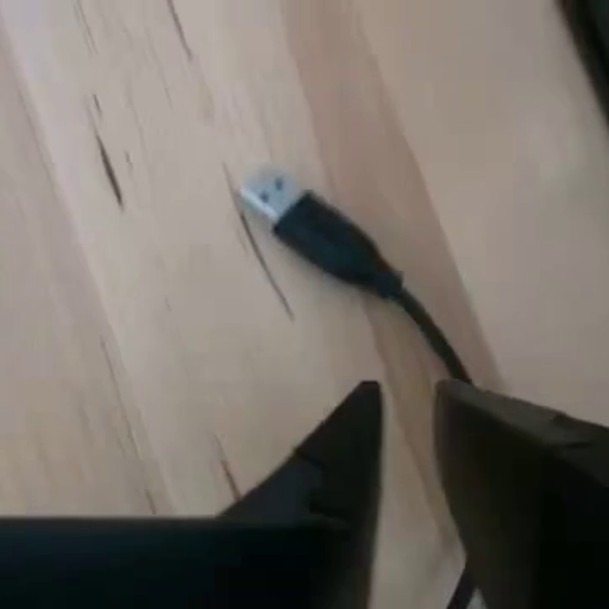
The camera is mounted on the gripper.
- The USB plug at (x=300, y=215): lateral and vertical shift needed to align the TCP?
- left by 0.9 in, then up by 1.1 in
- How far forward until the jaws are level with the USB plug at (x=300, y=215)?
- approximately 1.7 in
